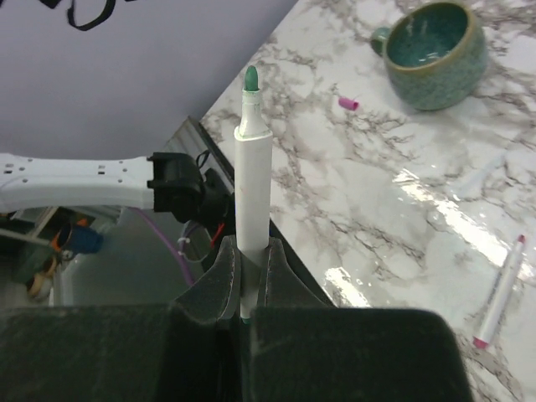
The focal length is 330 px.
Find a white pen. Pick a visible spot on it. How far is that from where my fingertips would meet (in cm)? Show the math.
Where the fingertips would meet: pixel (256, 246), depth ≈ 14.9 cm
White pen: pixel (254, 137), depth ≈ 9.8 cm
Ahead = object depth − fingertip depth = 9.8 − 14.9 = -5.1 cm
Right of the fingertips ≈ 0.1 cm
Down from the fingertips ≈ -3.9 cm
Total distance = √(ahead² + right² + down²) = √((-5.1)² + 0.1² + (-3.9)²) = 6.4 cm
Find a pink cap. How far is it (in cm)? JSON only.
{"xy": [348, 104], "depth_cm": 48.4}
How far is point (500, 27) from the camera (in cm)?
39.4
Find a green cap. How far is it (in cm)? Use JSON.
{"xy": [252, 77], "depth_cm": 9.3}
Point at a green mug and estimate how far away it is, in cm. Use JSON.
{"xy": [434, 50], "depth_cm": 41.9}
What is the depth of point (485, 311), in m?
0.307
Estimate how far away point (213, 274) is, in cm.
9.8
